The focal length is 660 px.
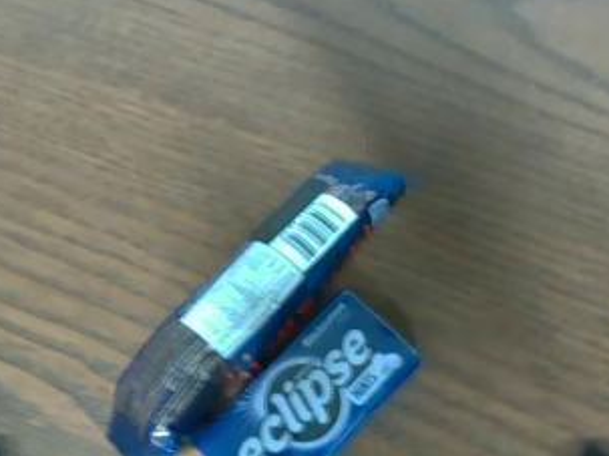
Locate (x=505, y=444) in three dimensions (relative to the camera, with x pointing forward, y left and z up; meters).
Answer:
(0.241, -0.074, -0.080)

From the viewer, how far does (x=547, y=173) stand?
28.6 centimetres

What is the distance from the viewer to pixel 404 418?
0.795ft

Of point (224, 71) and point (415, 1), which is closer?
point (224, 71)

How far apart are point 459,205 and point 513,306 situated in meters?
0.05

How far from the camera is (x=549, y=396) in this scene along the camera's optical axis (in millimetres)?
249

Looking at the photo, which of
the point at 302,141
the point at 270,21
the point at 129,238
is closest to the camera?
the point at 129,238

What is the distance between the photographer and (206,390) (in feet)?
0.71

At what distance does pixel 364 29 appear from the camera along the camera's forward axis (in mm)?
310

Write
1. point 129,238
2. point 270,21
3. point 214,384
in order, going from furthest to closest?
point 270,21, point 129,238, point 214,384

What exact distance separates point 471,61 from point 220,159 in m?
0.13

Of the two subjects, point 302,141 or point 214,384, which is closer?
point 214,384

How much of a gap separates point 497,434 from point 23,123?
232mm

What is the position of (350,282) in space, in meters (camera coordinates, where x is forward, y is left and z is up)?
(0.261, -0.018, -0.022)

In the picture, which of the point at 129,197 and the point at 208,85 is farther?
the point at 208,85

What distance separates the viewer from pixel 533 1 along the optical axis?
12.68 inches

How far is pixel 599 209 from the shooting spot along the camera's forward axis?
28.1cm

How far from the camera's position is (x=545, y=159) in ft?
0.95

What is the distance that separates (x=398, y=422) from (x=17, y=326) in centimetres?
15.0

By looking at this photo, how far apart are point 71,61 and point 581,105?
0.23m

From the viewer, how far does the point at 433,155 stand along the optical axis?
0.29 meters

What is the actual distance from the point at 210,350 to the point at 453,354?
0.10 m

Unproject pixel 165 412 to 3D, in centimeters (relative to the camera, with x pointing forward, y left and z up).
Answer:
(21.2, 4.6, -6.1)
